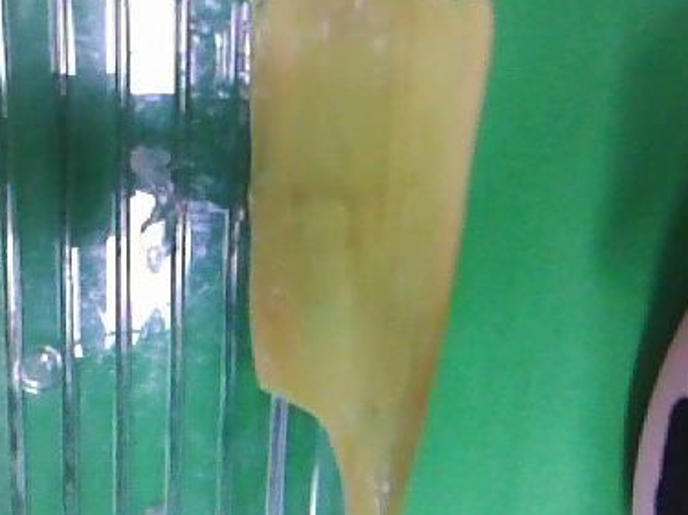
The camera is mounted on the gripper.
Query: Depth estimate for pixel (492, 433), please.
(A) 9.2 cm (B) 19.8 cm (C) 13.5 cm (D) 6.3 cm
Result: (B)
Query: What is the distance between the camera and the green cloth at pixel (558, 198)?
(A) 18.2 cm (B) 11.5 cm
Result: (A)
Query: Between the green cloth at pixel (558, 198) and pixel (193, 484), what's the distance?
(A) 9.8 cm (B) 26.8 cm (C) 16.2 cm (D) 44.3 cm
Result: (A)
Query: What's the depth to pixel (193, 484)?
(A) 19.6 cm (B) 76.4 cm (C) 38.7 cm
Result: (A)
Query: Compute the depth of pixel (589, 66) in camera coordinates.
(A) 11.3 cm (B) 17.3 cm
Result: (B)
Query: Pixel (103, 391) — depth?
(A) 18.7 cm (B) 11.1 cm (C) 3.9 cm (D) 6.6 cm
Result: (A)
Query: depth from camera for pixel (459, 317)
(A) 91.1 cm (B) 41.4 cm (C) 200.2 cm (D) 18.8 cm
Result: (D)
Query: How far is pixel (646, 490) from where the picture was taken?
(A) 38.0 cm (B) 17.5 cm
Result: (B)
